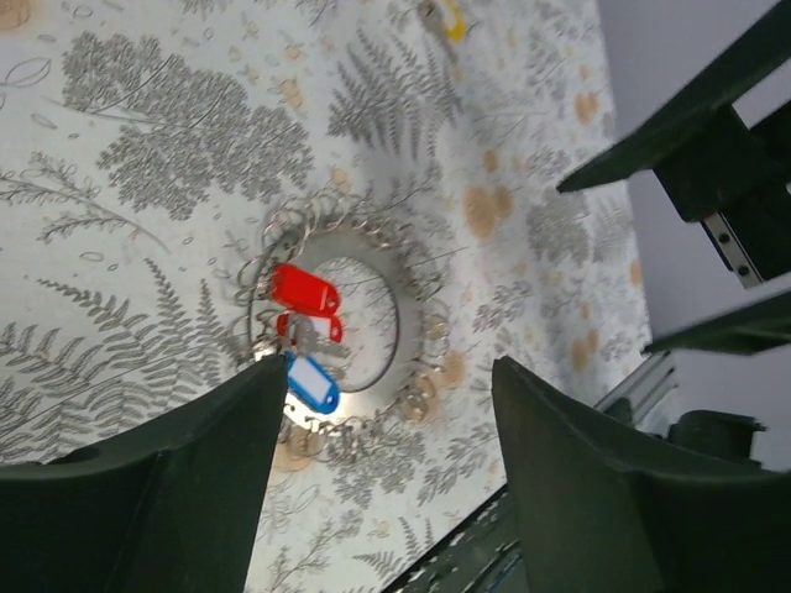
[request] How far apart sideways are the gripper tips and the red key at pixel <300, 290>, and in what direction? Roughly is fine.
[reply] 2 inches left
[request] How far does the camera sit from the red key at pixel <300, 290>? Roughly is fine.
[reply] 11 inches
